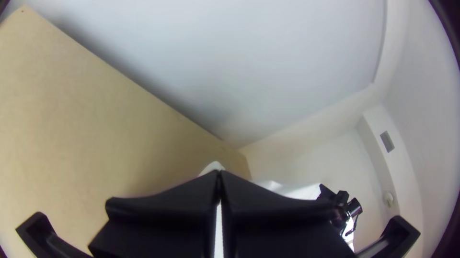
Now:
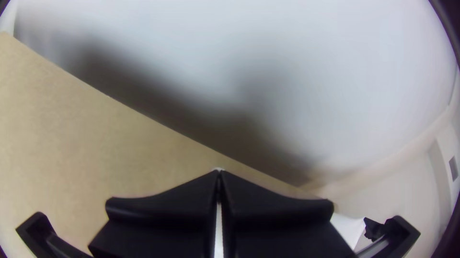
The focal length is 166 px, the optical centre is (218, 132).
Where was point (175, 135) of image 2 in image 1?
[101, 62]
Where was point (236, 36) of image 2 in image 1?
[142, 20]
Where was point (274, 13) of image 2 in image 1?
[165, 5]
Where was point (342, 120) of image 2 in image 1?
[226, 76]
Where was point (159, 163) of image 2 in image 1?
[93, 69]
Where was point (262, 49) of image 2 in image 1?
[157, 27]
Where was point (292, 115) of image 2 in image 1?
[182, 71]
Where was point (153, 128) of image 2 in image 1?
[92, 57]
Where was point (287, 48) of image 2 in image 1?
[172, 25]
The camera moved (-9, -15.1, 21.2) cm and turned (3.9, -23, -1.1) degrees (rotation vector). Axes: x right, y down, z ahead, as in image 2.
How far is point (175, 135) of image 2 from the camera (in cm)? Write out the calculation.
Match in image 1: (101, 62)
Lens distortion: too large to triangulate
Estimated depth ~ 17.8 cm
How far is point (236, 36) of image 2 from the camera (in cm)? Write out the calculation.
Match in image 1: (142, 20)
Lens distortion: too large to triangulate
Estimated depth ~ 26.9 cm
